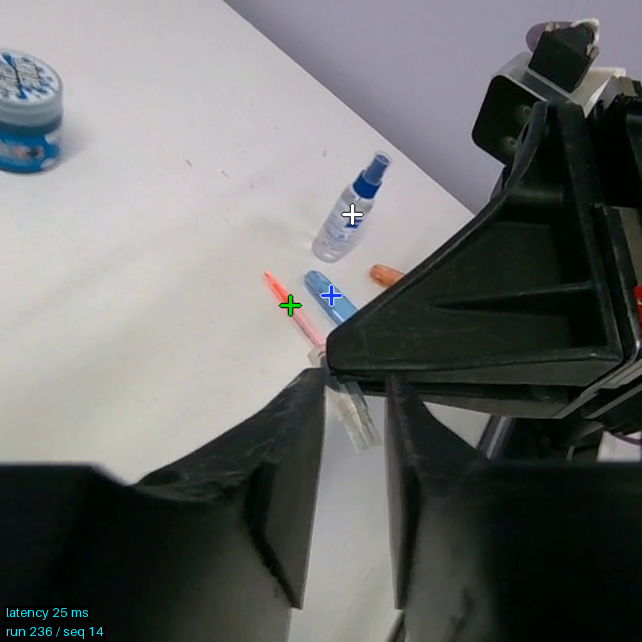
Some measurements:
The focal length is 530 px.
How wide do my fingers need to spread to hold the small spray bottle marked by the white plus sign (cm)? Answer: Close to 3.0 centimeters.
